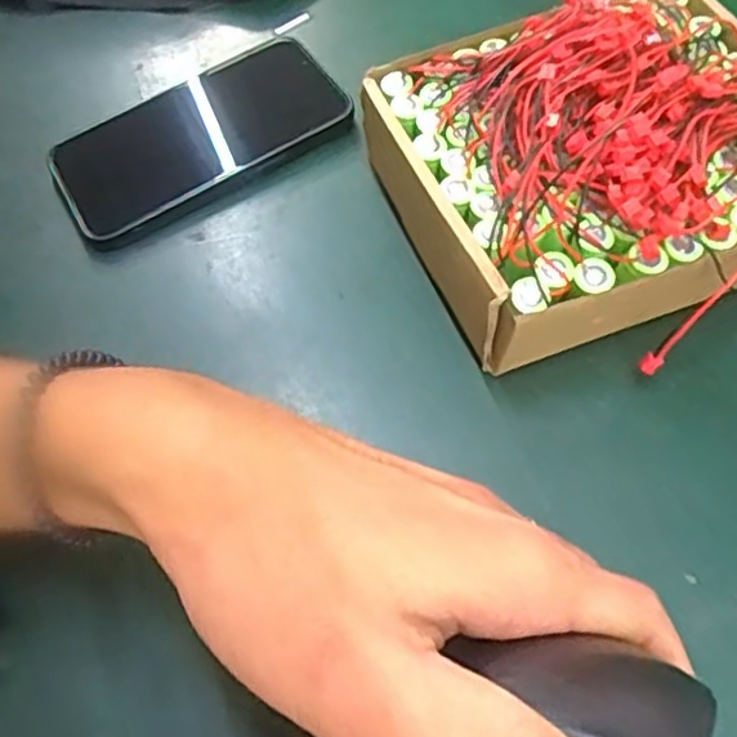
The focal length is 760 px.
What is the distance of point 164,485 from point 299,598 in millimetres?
43

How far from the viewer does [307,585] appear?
17.2 cm

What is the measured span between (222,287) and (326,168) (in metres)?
0.08

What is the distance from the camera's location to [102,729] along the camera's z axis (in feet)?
0.87

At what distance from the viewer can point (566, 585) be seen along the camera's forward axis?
19.9cm

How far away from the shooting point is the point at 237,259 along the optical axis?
342 millimetres

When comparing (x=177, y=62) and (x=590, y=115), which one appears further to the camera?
(x=177, y=62)

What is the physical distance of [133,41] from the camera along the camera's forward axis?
1.340 ft

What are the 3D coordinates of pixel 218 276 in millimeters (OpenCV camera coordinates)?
(-68, -42, 339)

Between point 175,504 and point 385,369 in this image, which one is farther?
point 385,369

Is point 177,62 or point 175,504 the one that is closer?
point 175,504

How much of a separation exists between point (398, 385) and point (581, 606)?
13.4 cm

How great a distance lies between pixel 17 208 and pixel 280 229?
0.442ft

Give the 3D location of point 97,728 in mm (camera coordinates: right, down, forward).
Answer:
(-91, 119, 265)

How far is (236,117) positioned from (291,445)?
0.24 meters

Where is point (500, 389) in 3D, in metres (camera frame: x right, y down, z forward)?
(0.052, 0.007, 0.314)

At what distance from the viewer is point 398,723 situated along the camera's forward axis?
6.41 inches

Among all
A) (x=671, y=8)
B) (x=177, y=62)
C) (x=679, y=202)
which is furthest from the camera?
(x=177, y=62)

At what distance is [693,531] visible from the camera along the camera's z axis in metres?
0.29

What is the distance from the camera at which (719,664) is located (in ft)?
0.90

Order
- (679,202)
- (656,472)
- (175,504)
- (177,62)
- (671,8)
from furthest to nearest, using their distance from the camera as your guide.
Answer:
(177,62) → (671,8) → (656,472) → (679,202) → (175,504)

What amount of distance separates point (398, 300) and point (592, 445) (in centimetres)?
9.5

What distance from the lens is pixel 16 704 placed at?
26.9 centimetres
